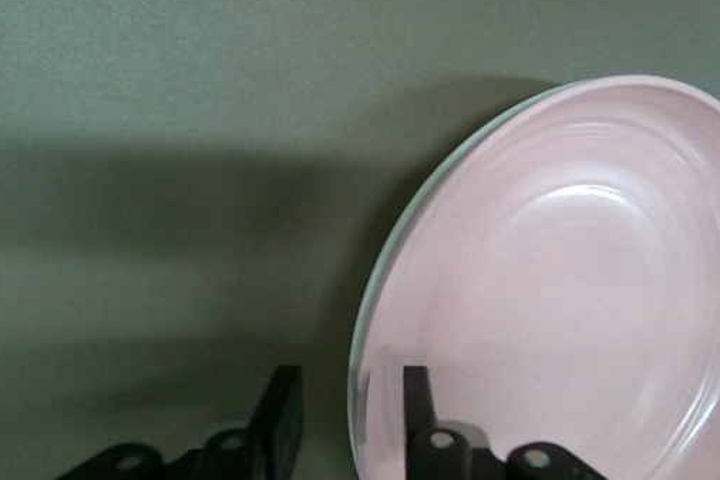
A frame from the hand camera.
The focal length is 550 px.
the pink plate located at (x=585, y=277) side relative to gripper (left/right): right
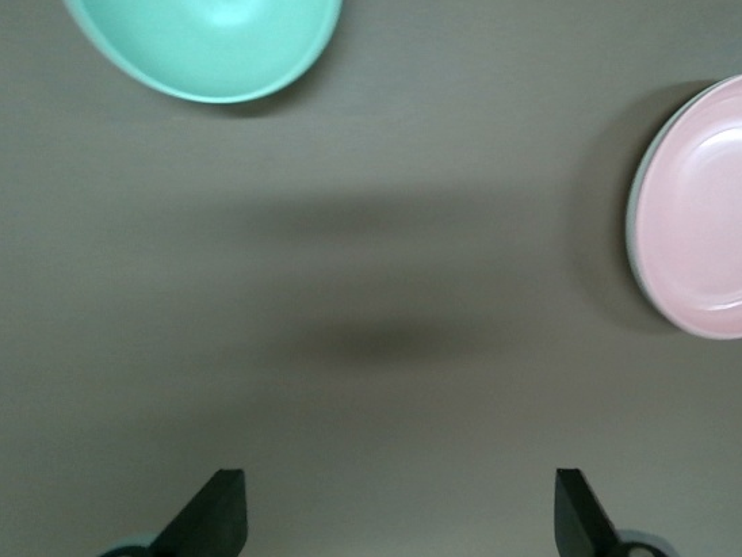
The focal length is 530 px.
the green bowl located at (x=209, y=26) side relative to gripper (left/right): left
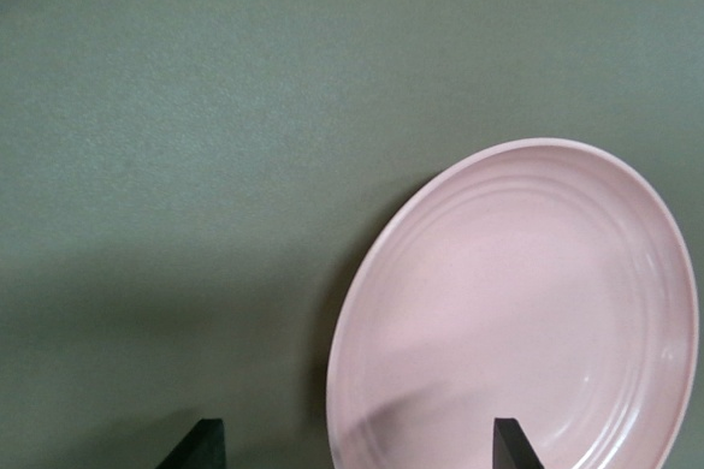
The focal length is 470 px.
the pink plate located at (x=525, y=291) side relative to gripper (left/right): right
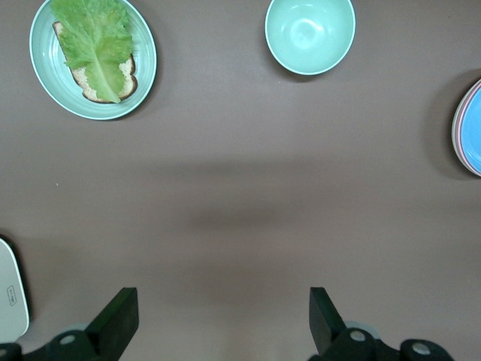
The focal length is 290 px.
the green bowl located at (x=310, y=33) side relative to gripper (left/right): right
